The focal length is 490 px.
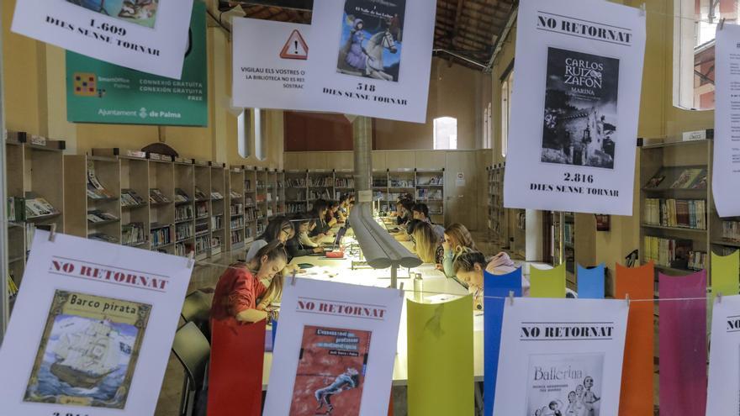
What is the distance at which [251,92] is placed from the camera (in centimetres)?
112

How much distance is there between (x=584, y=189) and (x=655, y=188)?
18.0 ft

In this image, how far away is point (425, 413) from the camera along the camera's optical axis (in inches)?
44.3

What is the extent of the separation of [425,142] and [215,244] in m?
5.73

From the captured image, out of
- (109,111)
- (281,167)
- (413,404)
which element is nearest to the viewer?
(413,404)

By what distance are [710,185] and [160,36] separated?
5354 mm

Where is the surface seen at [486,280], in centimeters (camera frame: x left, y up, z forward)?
(-27, -17, 115)

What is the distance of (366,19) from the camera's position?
1.10 meters

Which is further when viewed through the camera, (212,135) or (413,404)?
(212,135)

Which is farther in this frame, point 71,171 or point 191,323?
point 71,171

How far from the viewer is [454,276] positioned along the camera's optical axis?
3.51m

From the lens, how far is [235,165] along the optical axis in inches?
460

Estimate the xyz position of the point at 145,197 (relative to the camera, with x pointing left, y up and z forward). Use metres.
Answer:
(3.73, 0.18, 8.16)

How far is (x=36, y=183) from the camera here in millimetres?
5734

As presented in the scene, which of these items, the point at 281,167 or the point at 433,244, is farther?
the point at 281,167

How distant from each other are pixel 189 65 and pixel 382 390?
1.08 m

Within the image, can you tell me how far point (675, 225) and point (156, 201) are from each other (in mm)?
7671

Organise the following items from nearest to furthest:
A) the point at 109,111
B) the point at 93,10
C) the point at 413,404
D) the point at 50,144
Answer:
1. the point at 93,10
2. the point at 413,404
3. the point at 109,111
4. the point at 50,144

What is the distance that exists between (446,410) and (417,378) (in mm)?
99

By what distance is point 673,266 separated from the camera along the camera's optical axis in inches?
220

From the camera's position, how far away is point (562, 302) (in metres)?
1.11

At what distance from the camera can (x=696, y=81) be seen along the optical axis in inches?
158

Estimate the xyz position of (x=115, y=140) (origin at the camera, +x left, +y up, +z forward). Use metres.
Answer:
(3.94, 1.04, 7.62)
